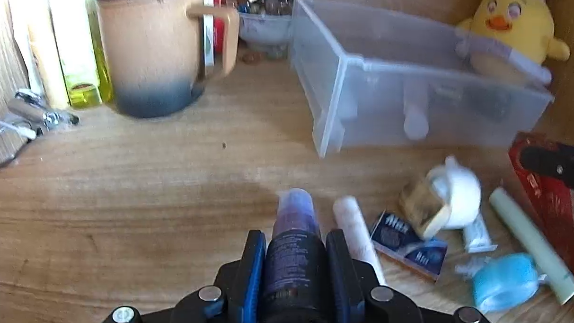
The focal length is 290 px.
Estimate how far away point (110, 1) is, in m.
0.140
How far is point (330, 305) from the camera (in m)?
0.080
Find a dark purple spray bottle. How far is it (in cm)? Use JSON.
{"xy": [291, 275], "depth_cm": 8.6}
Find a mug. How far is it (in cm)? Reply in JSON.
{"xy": [149, 43], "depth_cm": 17.0}
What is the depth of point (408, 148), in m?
0.231
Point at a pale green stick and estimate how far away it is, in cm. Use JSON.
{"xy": [534, 243], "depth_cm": 14.6}
